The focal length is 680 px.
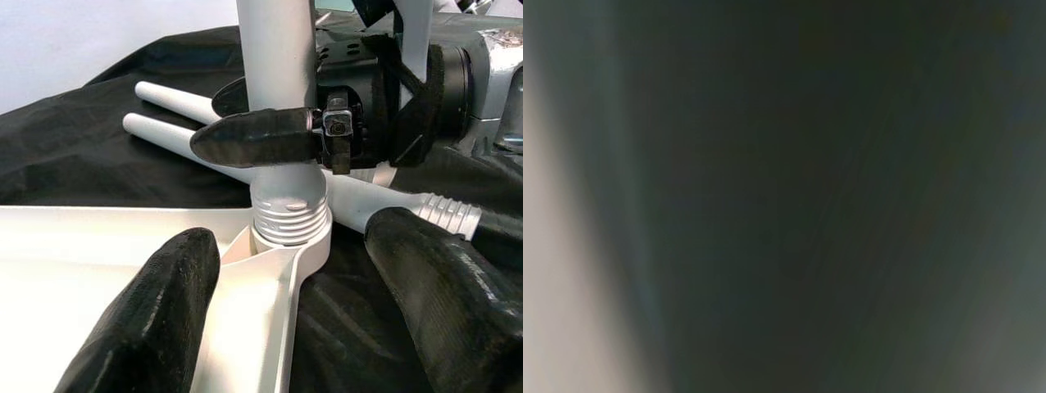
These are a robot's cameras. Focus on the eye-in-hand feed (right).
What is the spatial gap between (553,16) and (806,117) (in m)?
0.02

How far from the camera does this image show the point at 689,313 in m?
0.05

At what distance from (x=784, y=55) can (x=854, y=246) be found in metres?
0.01

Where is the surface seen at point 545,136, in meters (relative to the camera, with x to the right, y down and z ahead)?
(-0.017, -0.004, 0.047)

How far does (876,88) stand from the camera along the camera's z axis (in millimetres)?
48

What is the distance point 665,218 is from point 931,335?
23 millimetres

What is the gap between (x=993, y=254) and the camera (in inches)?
2.23

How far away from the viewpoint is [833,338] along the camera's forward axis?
0.05 m

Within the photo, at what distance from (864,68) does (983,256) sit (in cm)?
1.9

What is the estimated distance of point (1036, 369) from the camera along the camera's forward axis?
0.06 meters

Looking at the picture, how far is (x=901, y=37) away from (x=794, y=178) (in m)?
0.01

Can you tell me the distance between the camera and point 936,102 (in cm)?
4.9

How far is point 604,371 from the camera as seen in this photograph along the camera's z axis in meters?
0.05

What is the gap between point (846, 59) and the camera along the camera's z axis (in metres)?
0.05

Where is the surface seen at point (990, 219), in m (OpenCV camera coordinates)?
(0.016, 0.002, 0.055)

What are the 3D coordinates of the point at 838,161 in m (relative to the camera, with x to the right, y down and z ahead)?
(0.004, -0.002, 0.048)

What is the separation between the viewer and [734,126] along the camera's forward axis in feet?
0.15
